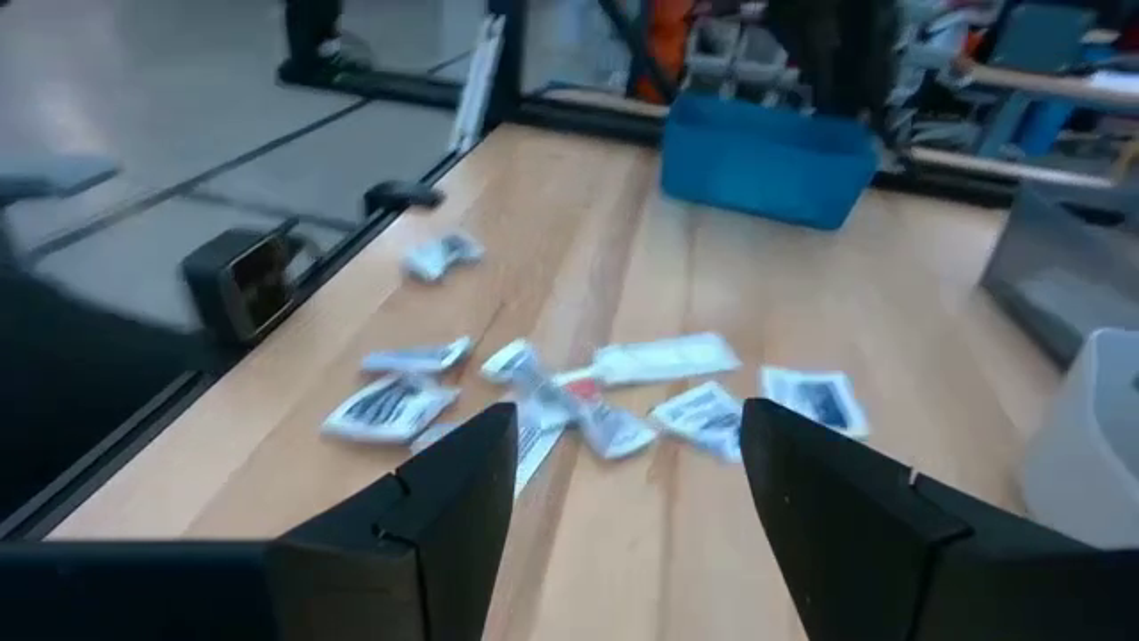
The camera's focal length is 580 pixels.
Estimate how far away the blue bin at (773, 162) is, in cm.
48.6
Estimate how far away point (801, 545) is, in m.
0.083
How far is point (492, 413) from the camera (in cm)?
9.8
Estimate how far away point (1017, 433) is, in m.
0.319
